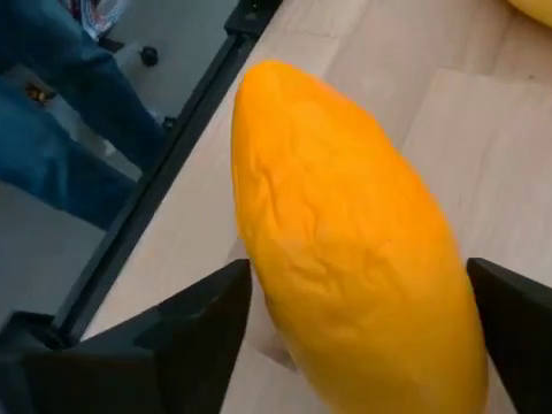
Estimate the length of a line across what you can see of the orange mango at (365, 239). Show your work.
Actual span ≈ 4.6 cm
Endpoints: (259, 280), (442, 210)
Span in pixels = sqrt((442 - 259)^2 + (280 - 210)^2) = 196 px
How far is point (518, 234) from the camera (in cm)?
12.3
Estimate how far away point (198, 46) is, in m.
1.414
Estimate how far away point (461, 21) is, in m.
0.161
